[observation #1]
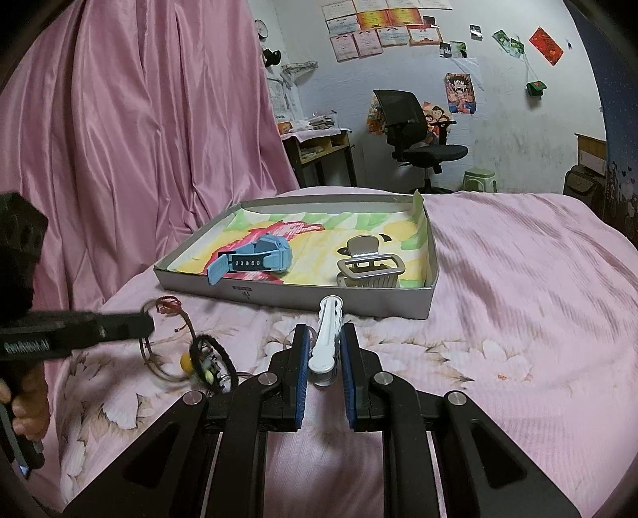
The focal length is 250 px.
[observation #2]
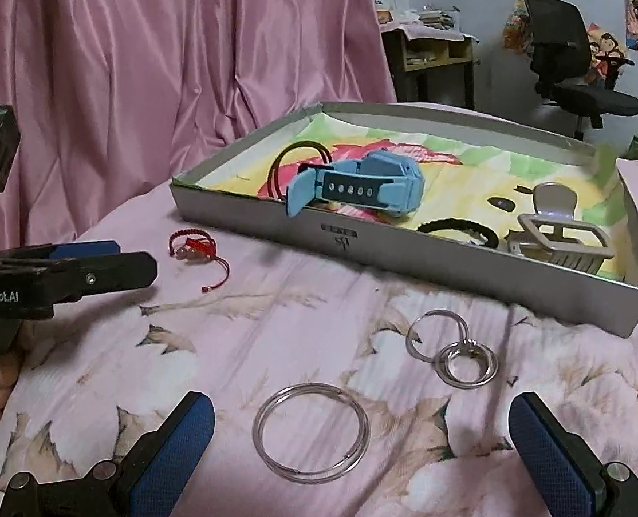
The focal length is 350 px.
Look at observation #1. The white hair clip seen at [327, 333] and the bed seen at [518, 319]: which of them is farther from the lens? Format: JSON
{"estimate": "bed"}
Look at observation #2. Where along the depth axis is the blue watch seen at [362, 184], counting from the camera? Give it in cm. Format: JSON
{"estimate_cm": 21.2}
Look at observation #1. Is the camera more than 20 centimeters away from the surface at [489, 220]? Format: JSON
{"estimate": true}
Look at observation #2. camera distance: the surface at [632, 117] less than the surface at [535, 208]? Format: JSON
{"estimate": false}
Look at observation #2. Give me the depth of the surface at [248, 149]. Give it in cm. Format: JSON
{"estimate_cm": 35.3}
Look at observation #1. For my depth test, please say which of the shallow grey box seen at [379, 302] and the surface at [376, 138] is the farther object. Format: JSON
{"estimate": "surface at [376, 138]"}
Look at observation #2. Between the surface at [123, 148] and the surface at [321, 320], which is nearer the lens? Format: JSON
{"estimate": "surface at [321, 320]"}
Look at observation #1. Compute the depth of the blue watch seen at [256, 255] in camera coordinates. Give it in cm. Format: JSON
{"estimate_cm": 25.3}
